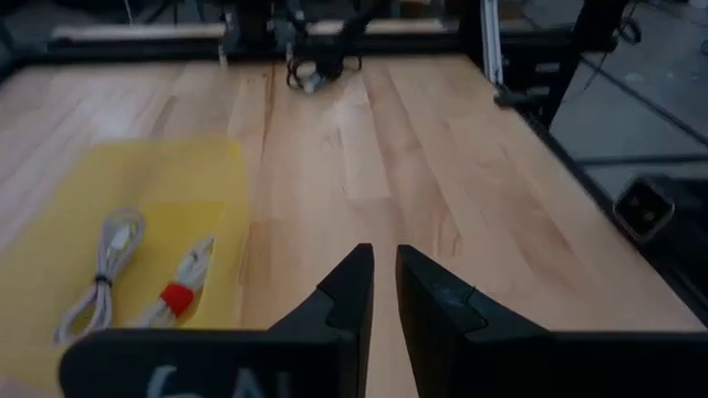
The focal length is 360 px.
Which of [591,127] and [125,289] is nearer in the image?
[125,289]

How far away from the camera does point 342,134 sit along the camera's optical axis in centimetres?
44.5

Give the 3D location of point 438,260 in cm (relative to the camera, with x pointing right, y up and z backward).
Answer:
(7.0, -4.9, -30.6)

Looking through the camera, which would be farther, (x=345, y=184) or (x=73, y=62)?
(x=73, y=62)

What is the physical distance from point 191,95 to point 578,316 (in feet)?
1.722

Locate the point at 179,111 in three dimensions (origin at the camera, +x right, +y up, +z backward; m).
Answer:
(-0.236, 0.122, -0.474)

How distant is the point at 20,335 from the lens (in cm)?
21.6

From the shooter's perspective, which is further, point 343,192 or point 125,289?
point 343,192

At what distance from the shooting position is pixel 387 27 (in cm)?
70.1

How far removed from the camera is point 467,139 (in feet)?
1.461

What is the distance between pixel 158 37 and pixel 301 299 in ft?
1.983

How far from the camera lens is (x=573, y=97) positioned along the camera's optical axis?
101.41 inches

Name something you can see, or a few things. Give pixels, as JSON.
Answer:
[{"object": "black cable", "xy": [313, 74]}, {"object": "red tie", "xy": [177, 295]}]

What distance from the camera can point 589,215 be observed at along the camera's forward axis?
0.352 metres

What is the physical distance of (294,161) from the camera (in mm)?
400

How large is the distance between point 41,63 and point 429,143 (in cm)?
62.7

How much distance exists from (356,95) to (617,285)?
0.387 meters

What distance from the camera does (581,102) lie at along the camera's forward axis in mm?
2520
